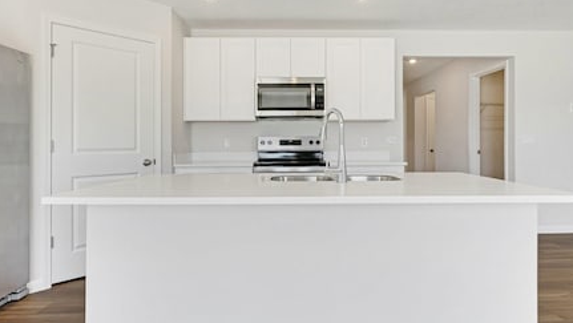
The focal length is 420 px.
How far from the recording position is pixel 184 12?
12.4 ft

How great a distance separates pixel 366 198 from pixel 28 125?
8.10ft

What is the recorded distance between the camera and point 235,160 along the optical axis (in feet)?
14.5

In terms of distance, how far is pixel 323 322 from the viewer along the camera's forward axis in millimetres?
1758

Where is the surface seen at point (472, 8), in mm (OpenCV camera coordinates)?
(1658, -1363, 3622)

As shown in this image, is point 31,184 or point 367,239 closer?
point 367,239

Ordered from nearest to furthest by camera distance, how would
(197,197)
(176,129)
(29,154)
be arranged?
1. (197,197)
2. (29,154)
3. (176,129)

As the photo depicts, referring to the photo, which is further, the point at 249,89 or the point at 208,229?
the point at 249,89

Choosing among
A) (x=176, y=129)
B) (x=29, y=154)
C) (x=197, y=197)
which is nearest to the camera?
(x=197, y=197)

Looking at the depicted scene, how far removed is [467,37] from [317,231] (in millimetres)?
3578

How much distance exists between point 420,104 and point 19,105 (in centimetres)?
668

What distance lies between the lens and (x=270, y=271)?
5.73ft

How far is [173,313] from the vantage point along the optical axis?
175 centimetres

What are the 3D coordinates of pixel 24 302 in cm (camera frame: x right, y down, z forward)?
(-166, 89, 273)

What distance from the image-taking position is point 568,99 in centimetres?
440

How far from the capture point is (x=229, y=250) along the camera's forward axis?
5.72 ft

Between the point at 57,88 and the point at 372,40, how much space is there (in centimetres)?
280

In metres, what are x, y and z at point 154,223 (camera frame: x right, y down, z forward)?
(-0.54, 0.25, 1.73)

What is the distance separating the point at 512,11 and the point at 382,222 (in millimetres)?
3031

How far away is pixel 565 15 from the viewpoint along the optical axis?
3.78m

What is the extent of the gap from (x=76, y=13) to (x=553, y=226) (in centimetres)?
495

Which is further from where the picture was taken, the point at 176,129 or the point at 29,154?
the point at 176,129

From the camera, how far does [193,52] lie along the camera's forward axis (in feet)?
13.2
